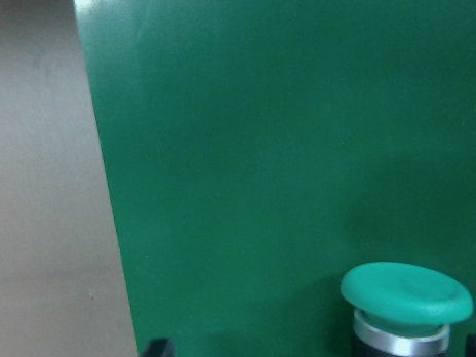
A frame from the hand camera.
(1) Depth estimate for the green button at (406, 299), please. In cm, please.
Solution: Roughly 13.7 cm from the viewpoint.
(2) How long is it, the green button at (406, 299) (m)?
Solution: I'd guess 0.038 m.
